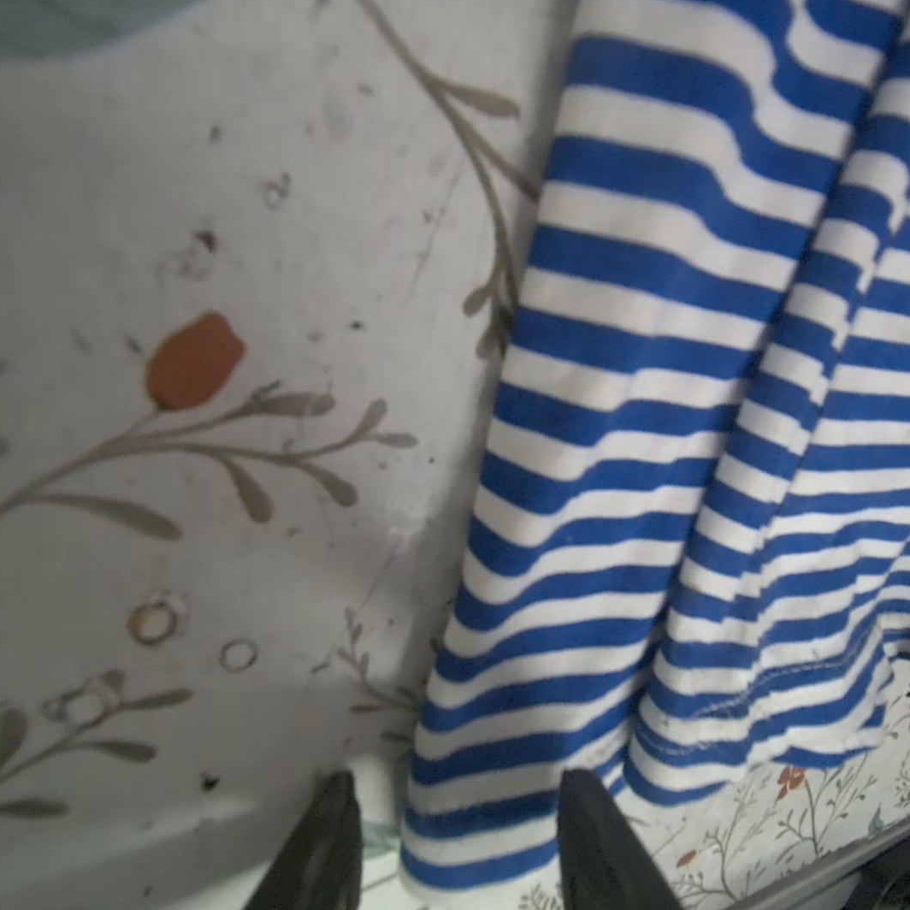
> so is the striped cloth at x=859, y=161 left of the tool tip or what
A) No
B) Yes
A)
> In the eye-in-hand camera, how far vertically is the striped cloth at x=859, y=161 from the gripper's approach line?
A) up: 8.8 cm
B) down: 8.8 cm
A)
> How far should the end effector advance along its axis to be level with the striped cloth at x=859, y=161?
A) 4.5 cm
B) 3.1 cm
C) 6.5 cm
B)
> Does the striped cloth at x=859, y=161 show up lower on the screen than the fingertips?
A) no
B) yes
A)
